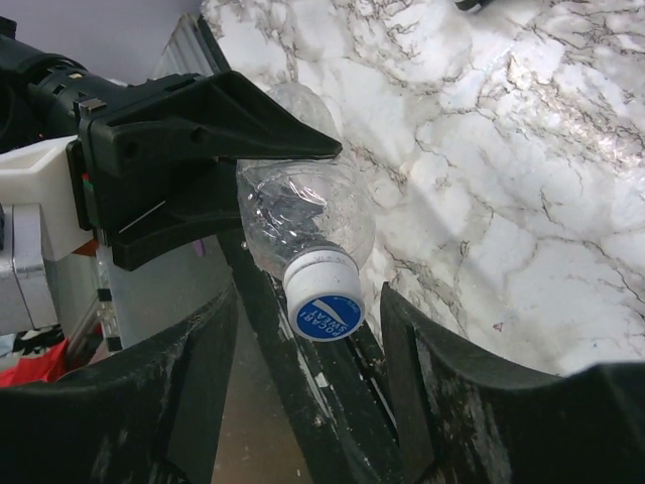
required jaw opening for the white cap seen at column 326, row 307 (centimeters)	2.7
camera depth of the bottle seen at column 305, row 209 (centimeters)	17.1
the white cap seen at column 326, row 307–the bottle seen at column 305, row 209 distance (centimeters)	4.7
